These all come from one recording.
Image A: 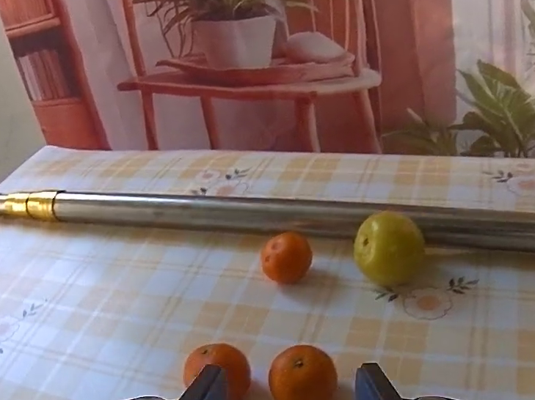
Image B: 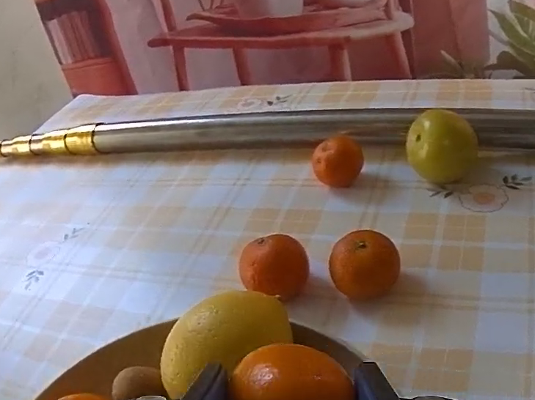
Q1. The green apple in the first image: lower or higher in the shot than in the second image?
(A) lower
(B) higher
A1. A

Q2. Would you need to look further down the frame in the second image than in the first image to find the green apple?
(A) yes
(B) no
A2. B

